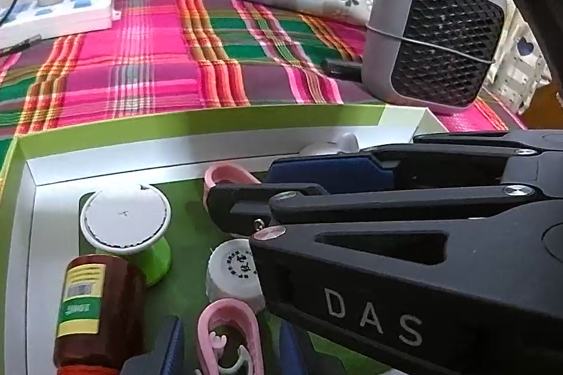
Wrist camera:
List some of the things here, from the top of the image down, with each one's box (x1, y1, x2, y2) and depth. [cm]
- white round bottle cap: [80, 183, 171, 255], 12.7 cm
- brown bottle: [53, 255, 146, 370], 10.4 cm

